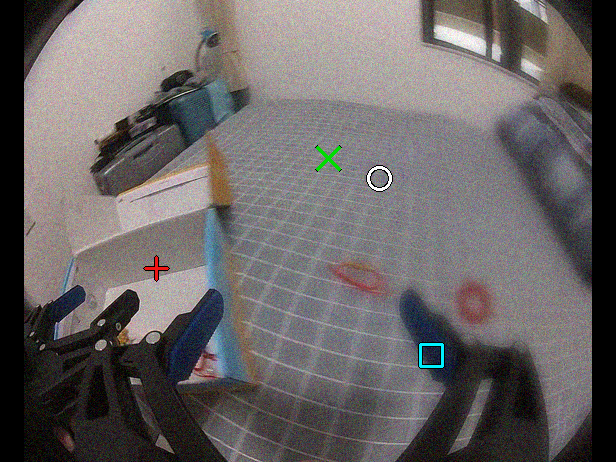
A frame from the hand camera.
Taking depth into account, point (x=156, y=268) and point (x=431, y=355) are 42.1 cm apart.
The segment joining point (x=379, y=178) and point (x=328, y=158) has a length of 18.1 cm.
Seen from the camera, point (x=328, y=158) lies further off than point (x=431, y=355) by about 59.0 cm.
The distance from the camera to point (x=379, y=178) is 57.1 cm.
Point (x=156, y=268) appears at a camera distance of 32.1 cm.
